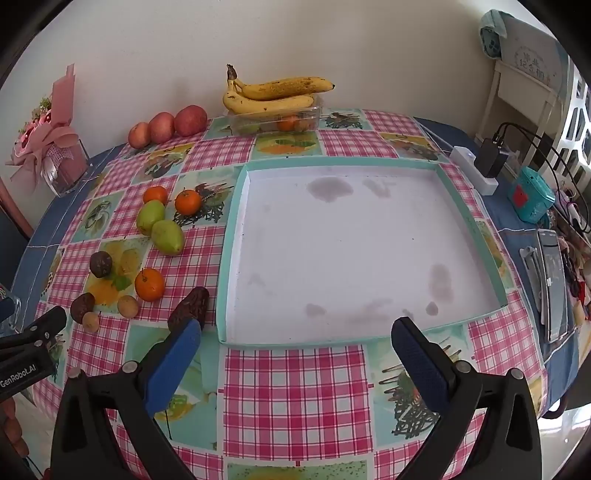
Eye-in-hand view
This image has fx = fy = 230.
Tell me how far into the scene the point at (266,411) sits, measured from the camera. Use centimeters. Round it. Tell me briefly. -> Around 15 cm.
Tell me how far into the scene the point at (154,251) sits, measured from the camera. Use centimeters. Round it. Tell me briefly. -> Around 25 cm.
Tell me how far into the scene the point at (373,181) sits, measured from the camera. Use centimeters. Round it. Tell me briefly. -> Around 30 cm.
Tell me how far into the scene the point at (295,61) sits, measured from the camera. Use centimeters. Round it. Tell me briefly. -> Around 37 cm.
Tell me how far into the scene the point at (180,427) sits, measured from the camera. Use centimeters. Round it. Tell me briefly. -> Around 14 cm.
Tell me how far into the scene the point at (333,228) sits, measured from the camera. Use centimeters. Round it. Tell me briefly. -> Around 25 cm.
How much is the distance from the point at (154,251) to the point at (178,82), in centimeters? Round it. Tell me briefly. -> Roughly 45 cm in a straight line.
